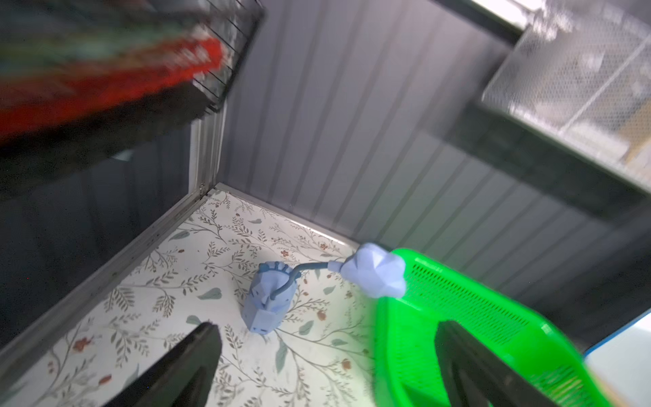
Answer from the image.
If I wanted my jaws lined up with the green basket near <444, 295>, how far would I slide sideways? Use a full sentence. I need to move sideways to line up with the green basket near <444, 295>, and the move is 22.3 cm to the right.
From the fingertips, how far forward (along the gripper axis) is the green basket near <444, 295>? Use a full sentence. The along-axis distance from the fingertips to the green basket near <444, 295> works out to 24.3 cm.
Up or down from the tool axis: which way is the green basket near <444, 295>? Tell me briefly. You'd move down.
